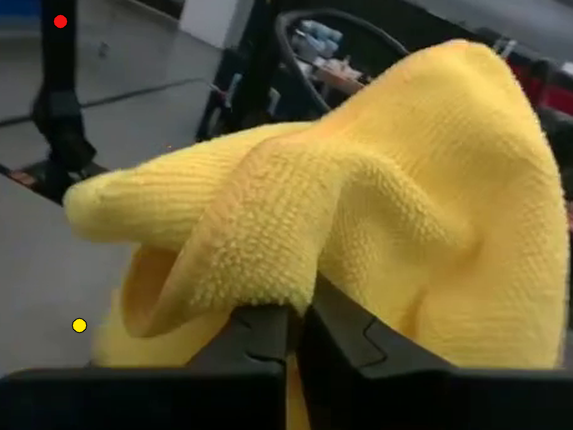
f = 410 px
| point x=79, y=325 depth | 136.0 centimetres |
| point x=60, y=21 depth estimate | 50.0 centimetres |
